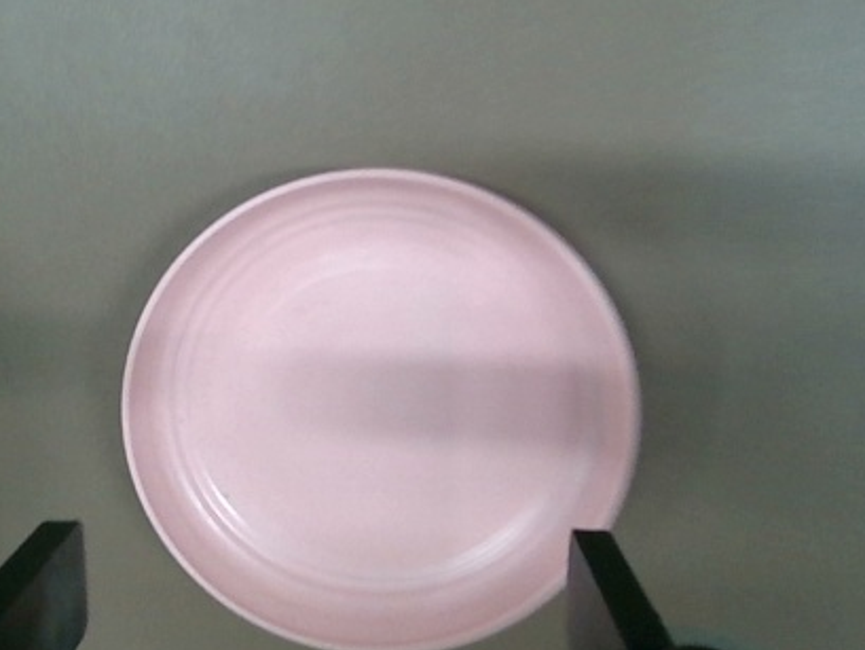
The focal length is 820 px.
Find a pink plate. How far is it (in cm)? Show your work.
Position in the image: (381, 405)
Opposite edges: (121, 412), (639, 412)
Apparent size = 639 − 121 = 518 px
True size ≈ 20.6 cm
Distance = focal length × true size ÷ apparent size = 820 × 20.6 ÷ 518 = 32.6 cm
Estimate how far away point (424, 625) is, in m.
0.34
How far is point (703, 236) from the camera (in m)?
0.32
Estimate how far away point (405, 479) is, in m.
0.34
